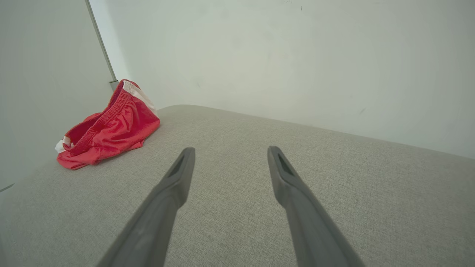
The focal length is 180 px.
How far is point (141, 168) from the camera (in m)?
0.306
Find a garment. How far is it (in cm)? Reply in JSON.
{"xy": [107, 129], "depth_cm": 34.5}
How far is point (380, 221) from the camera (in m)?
0.186
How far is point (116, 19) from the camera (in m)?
0.840
